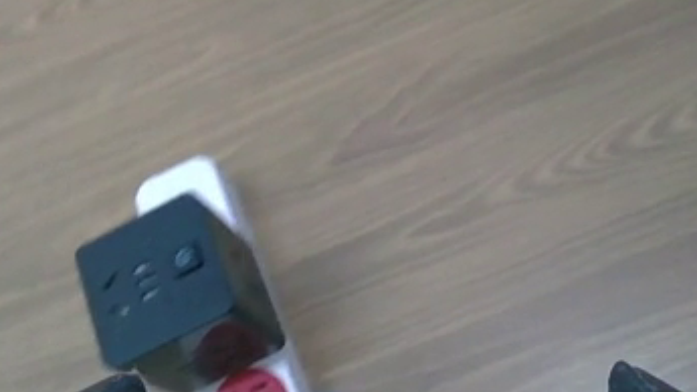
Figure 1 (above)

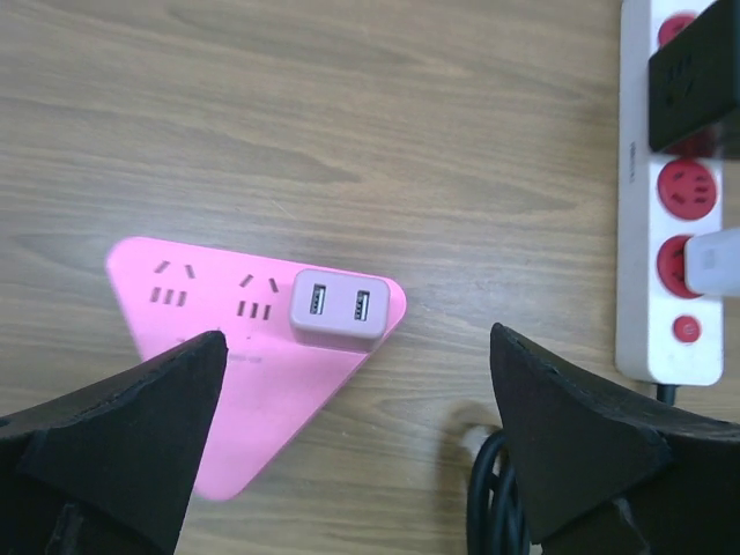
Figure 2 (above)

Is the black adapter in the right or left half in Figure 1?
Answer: Left
